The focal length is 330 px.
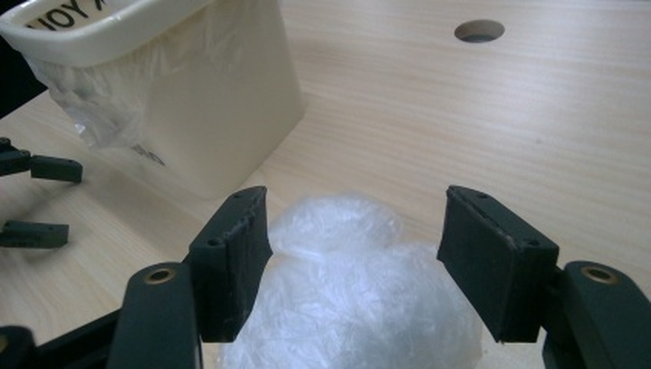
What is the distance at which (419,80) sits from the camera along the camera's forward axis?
0.328m

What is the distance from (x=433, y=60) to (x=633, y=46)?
169 millimetres

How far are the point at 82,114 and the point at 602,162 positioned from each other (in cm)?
36.6

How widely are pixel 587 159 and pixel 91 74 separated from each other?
324mm

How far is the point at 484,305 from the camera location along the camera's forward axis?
0.079 meters

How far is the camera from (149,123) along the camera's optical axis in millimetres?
214

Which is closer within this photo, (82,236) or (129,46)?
(129,46)

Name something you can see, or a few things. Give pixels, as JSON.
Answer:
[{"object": "crumpled clear plastic bag", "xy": [346, 300]}]

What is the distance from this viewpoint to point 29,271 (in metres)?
0.282

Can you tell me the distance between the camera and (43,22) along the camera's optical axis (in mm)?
258

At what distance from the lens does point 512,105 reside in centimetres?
28.1

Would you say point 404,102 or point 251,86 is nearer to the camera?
point 251,86

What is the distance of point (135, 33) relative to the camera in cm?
17.7

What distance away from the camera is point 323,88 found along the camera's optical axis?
355 millimetres

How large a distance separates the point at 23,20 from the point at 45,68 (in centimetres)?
7.0

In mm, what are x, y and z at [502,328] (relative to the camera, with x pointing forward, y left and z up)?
(73, -39, -31)

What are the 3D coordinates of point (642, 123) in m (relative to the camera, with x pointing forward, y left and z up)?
(0.243, -0.233, 0.044)

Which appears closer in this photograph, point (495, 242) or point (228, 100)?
point (495, 242)
